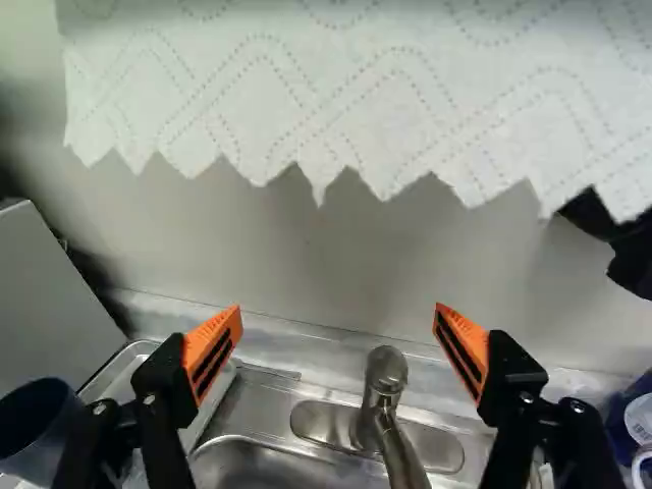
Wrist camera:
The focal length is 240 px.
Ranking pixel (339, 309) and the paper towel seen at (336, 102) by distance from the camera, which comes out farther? Pixel (339, 309)
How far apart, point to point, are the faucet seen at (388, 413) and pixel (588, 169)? 293 mm
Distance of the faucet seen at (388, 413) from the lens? 274 mm
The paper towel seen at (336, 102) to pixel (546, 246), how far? 308 mm
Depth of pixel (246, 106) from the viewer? 78 mm
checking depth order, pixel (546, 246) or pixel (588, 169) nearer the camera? Pixel (588, 169)
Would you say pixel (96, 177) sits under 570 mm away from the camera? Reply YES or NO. YES
